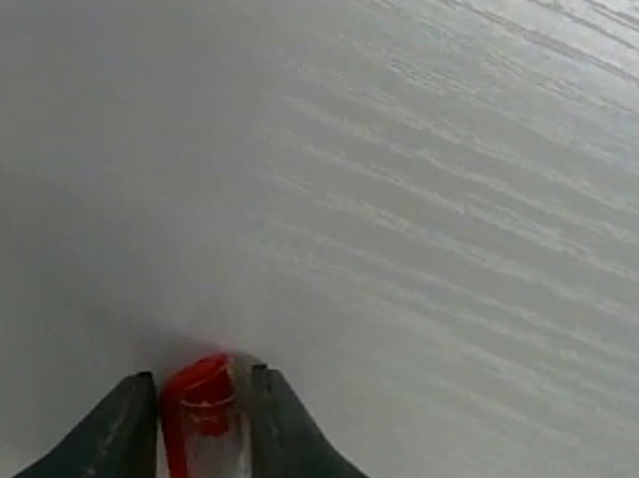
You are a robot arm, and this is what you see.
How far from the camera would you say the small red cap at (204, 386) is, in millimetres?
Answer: 143 mm
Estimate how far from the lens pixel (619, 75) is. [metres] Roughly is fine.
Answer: 0.14 m
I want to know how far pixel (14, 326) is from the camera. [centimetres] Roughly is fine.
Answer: 14 cm
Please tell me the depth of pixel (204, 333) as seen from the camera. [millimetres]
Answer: 146 mm
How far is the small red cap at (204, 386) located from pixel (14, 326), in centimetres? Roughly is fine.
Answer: 3 cm
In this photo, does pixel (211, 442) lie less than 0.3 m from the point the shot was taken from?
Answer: Yes
